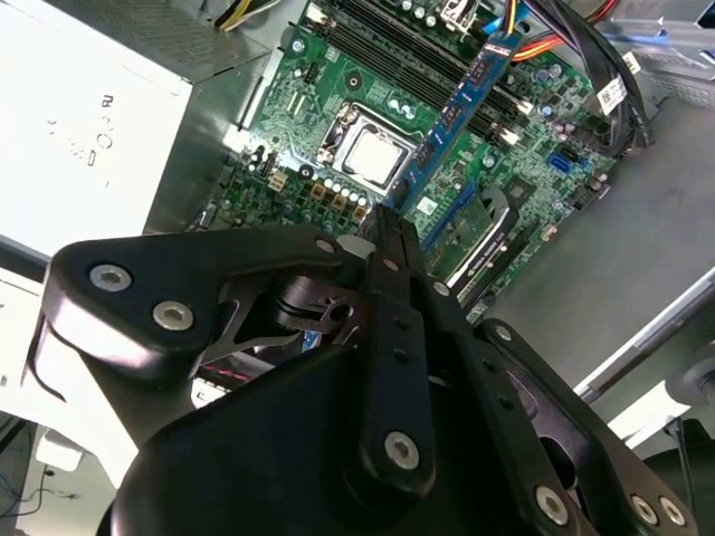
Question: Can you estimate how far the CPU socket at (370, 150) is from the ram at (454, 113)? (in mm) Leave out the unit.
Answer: 150

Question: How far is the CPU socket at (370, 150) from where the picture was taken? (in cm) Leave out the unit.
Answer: 32.3

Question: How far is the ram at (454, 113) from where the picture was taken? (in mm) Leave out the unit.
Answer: 178

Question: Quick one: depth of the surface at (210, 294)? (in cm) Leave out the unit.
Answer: 8.3

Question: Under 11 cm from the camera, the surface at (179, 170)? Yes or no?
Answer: No.

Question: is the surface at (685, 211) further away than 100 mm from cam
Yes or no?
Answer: Yes.

